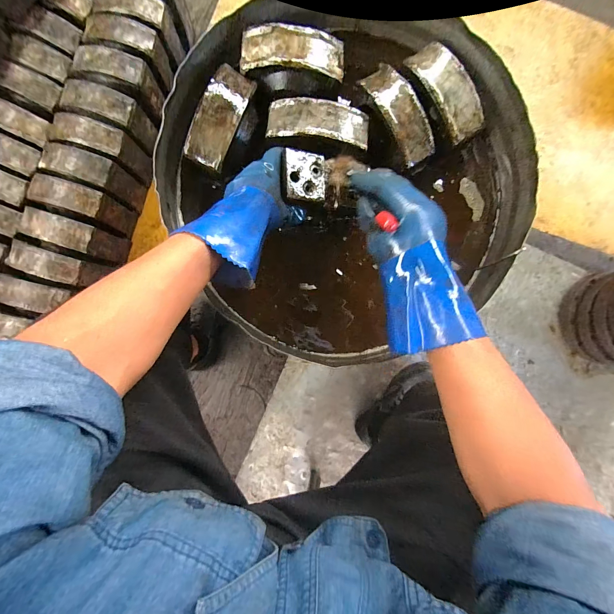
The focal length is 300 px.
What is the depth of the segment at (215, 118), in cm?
44.1
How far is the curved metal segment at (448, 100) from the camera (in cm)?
46.3
